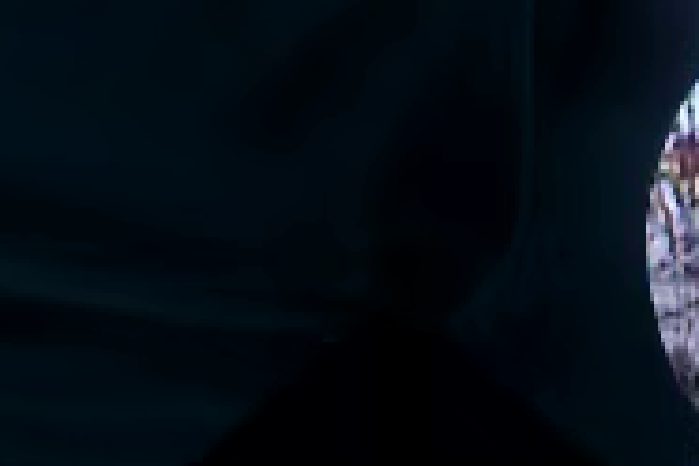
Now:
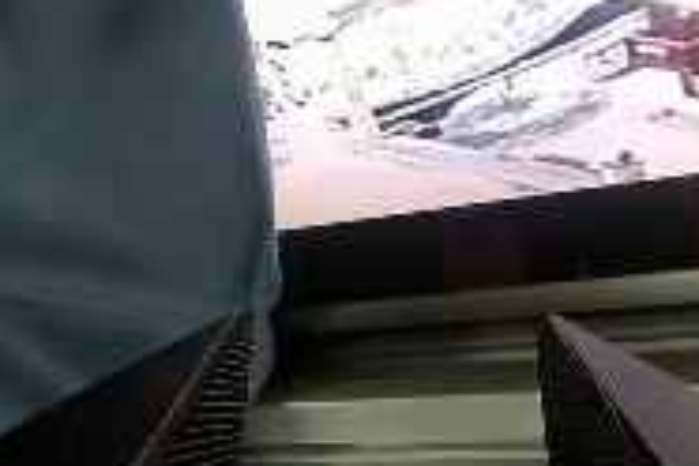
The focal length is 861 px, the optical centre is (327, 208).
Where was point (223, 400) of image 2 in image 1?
on the gripper
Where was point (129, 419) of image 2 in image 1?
on the gripper
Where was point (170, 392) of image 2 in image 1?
on the gripper
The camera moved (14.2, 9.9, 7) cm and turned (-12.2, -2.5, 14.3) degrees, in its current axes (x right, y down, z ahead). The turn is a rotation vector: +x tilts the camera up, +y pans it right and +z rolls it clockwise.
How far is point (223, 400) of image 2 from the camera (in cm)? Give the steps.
Match in image 1: it moves with the camera, so can't triangulate
Depth ≈ 15.0 cm
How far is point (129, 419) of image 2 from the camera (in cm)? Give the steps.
Match in image 1: it moves with the camera, so can't triangulate
Depth ≈ 11.5 cm
